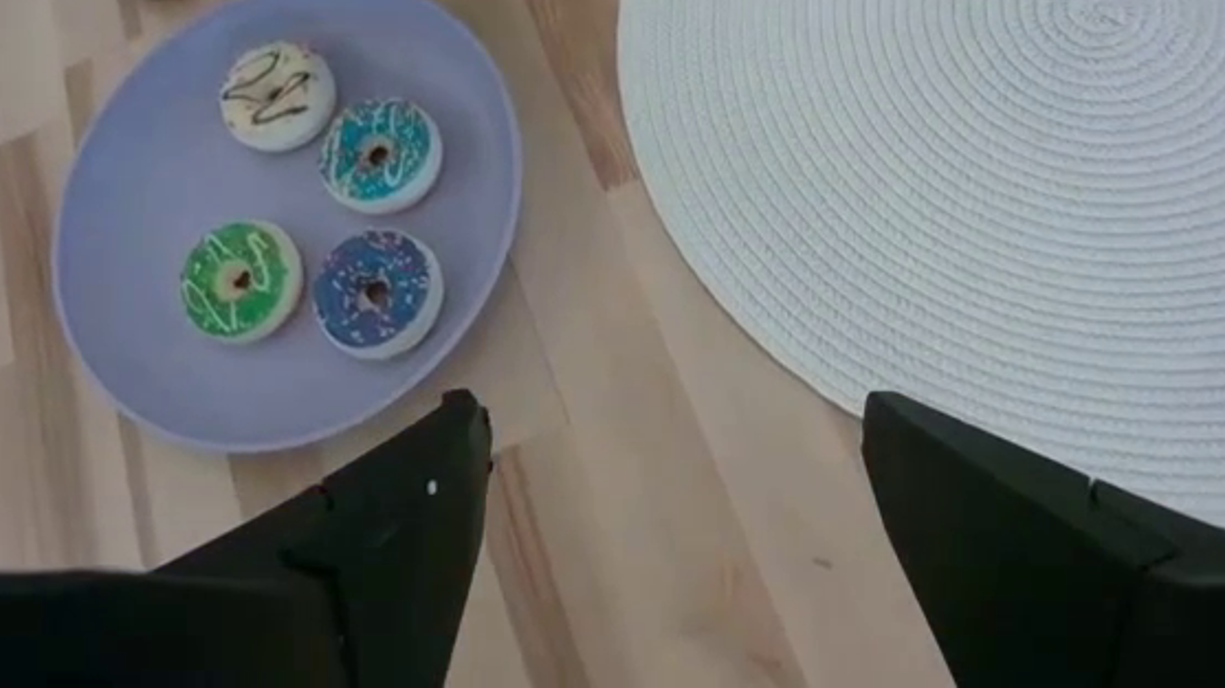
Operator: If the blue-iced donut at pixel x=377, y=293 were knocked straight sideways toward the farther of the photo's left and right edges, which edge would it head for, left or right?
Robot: Right
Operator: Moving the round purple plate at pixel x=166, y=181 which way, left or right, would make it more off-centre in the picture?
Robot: Left
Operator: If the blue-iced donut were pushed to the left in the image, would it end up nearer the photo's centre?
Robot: No
